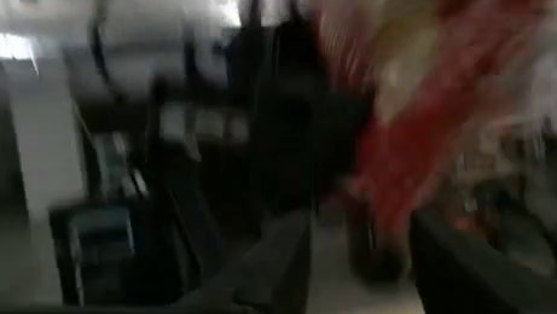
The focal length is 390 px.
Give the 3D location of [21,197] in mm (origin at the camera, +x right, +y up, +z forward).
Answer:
(-2542, -404, 4138)

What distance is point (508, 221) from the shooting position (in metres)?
3.09

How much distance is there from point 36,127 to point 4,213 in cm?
94.5

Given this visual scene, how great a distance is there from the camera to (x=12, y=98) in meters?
3.99

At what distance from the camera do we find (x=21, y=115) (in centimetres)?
400.6

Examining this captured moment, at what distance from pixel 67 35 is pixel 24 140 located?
113.0 cm

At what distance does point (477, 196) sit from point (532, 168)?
53.5 centimetres

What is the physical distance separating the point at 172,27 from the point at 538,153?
132.01 inches

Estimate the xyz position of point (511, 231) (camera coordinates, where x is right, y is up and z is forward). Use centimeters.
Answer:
(196.4, -62.7, 306.7)

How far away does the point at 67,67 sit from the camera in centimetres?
391.1

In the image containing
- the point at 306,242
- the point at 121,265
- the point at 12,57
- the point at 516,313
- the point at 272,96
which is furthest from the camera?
the point at 12,57

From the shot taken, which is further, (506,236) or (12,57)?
(12,57)

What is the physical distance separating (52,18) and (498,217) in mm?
4249

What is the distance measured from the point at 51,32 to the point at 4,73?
0.69 m

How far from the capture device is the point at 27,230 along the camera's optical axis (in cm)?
416.2

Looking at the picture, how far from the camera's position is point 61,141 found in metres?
4.01

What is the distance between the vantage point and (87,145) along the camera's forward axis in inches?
156.89

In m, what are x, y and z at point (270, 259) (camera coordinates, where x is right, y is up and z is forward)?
(-0.001, -0.020, 0.075)

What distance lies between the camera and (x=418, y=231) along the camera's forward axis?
92 mm

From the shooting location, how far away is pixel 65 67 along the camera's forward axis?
391.2 centimetres

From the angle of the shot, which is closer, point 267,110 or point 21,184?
point 267,110

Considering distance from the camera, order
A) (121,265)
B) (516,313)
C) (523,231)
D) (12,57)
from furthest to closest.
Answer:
(12,57) > (523,231) > (121,265) > (516,313)
